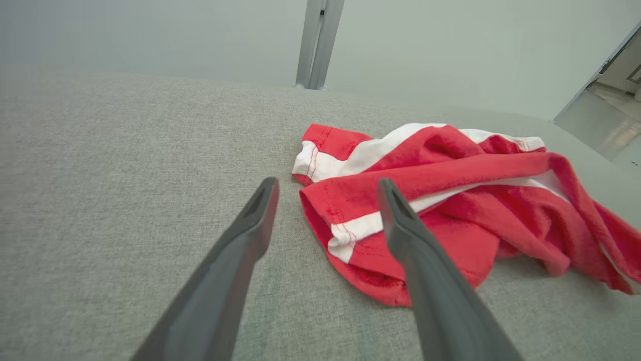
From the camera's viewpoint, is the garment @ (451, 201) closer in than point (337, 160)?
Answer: yep
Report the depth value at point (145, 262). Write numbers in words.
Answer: five inches
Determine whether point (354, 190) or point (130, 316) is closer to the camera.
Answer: point (130, 316)
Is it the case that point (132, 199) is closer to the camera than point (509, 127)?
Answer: yep
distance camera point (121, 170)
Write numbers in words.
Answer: seven inches
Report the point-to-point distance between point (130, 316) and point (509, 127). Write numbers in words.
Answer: twenty inches
